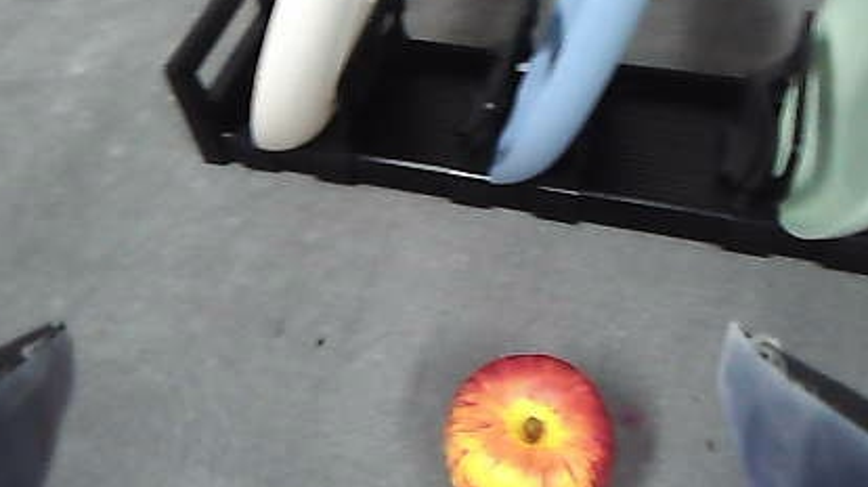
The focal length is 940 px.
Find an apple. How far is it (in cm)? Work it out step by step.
Location: (531, 448)
Edge pixels: (445, 447), (613, 447)
Apparent size = 613 − 445 = 168 px
Real size ≈ 6.7 cm
Depth = focal length × real size / apparent size = 940 × 6.7 / 168 = 37.5 cm
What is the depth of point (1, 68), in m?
0.67
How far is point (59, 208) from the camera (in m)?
0.58
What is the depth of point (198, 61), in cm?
54.5
